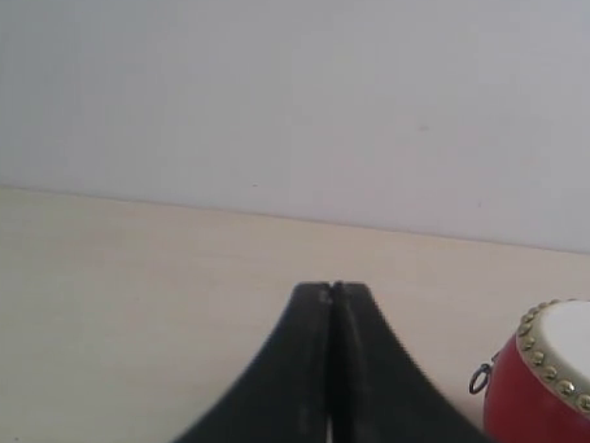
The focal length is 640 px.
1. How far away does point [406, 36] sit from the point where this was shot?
60.7 cm
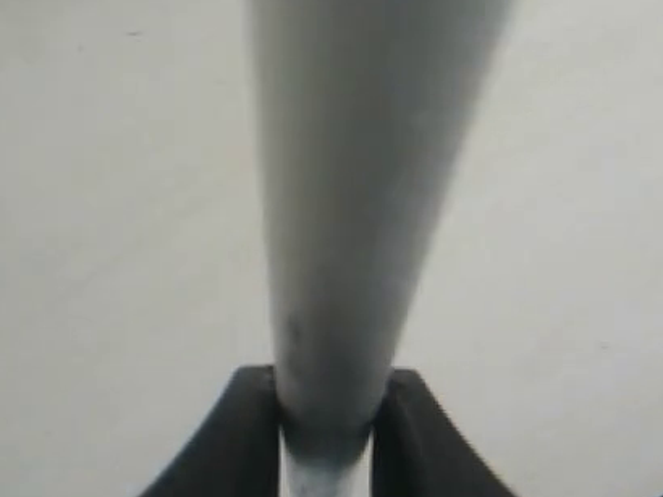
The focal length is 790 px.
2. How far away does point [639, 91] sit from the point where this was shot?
27.6 cm
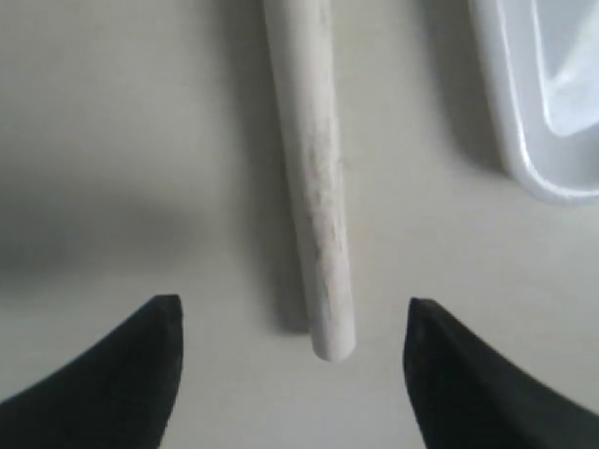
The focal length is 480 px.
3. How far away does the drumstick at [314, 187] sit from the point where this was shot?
13.8 cm
